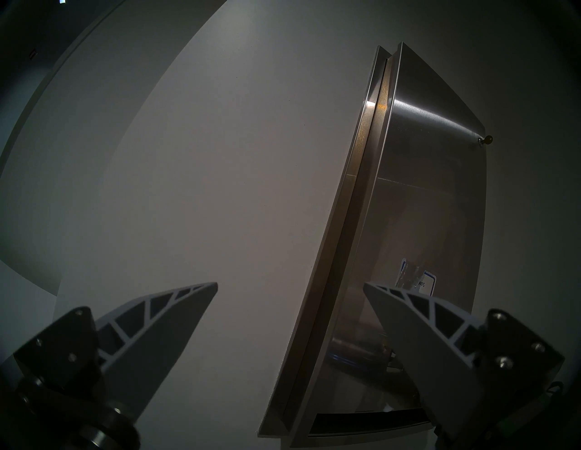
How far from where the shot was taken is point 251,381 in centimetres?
25.6

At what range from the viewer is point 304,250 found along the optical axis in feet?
0.981

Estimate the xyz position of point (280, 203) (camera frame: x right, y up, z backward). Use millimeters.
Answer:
(-12, 30, -292)

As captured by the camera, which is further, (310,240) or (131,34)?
(131,34)

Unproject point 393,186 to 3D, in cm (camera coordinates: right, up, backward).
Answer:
(14.4, 5.5, -29.8)

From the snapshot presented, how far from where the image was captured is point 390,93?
323 mm

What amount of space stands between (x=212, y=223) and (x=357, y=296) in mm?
194

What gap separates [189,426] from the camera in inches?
8.71

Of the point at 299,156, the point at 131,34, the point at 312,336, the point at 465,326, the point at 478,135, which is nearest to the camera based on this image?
the point at 465,326

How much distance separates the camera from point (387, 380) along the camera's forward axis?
0.272 metres

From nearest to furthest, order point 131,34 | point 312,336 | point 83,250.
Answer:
1. point 83,250
2. point 312,336
3. point 131,34

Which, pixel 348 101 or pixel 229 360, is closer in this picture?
pixel 229 360

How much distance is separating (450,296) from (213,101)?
1.519ft

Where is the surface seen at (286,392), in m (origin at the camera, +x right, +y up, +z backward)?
(-0.004, -0.217, -0.266)

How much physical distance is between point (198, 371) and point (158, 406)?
68mm

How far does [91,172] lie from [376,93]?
443 millimetres

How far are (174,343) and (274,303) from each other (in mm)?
208

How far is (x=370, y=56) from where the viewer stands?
38.9 cm

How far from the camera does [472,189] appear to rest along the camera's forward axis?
384 mm

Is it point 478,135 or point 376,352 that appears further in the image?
point 478,135

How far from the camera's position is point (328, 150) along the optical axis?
32.7cm

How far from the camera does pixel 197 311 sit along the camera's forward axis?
0.303ft

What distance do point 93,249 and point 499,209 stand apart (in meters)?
0.888
